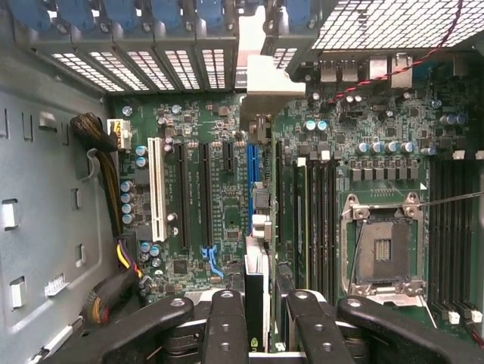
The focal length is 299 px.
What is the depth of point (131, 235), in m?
0.247
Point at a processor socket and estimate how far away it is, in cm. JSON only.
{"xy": [382, 246], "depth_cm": 26.7}
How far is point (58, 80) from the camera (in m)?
0.182
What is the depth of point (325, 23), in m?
0.181
